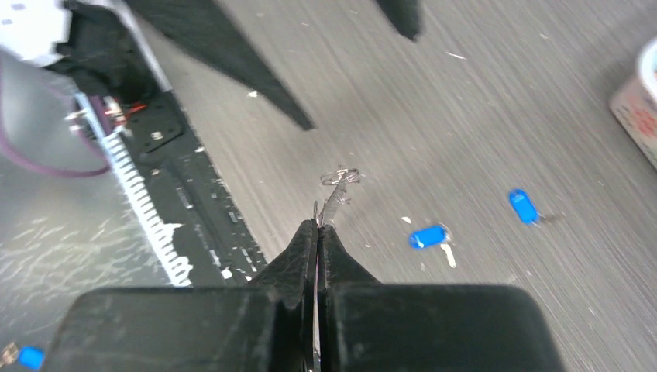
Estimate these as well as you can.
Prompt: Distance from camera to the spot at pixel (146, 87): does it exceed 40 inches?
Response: No

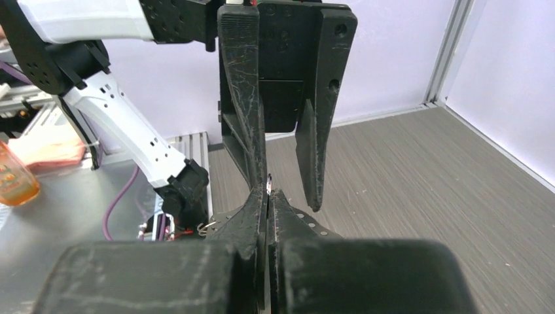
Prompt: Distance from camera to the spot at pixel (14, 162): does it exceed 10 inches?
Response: Yes

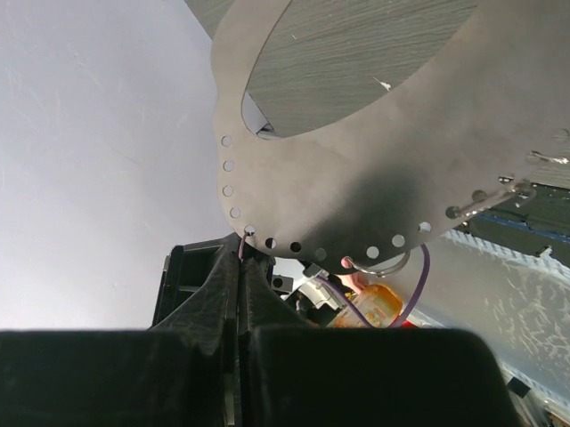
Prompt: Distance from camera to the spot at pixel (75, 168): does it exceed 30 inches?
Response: No

